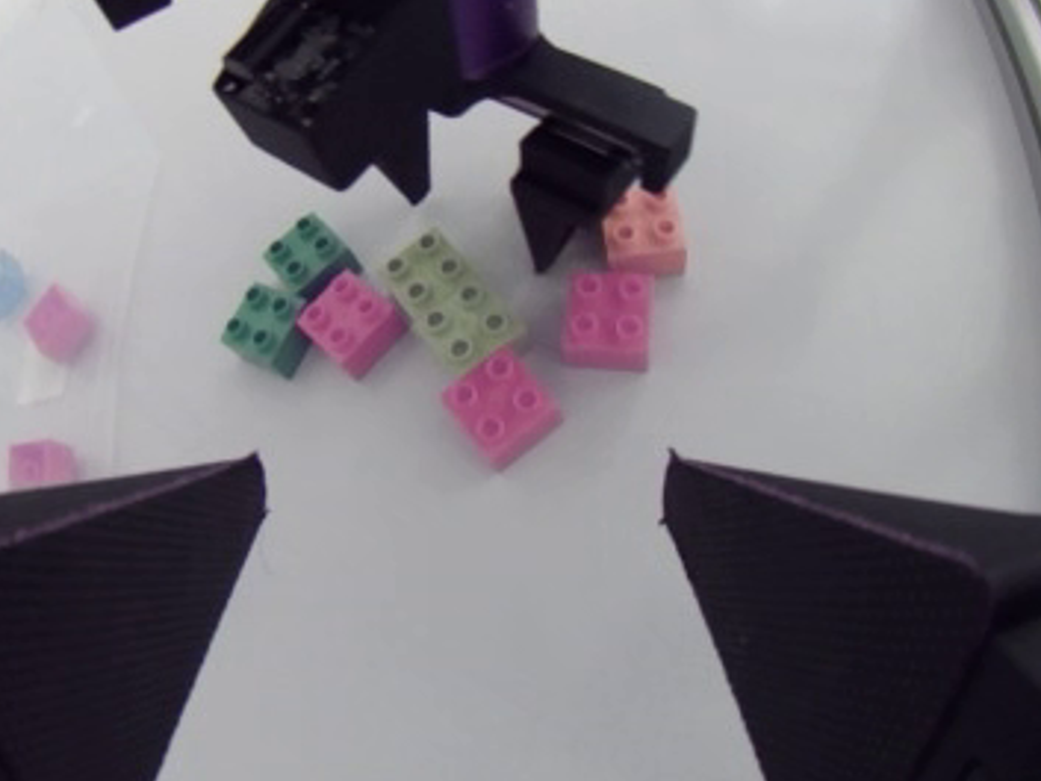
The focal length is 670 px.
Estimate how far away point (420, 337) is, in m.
0.253
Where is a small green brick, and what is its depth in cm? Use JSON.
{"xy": [263, 334], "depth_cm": 27.2}
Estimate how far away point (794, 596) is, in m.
0.067
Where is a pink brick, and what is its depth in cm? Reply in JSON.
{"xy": [349, 322], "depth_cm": 26.5}
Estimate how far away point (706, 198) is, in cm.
27.3
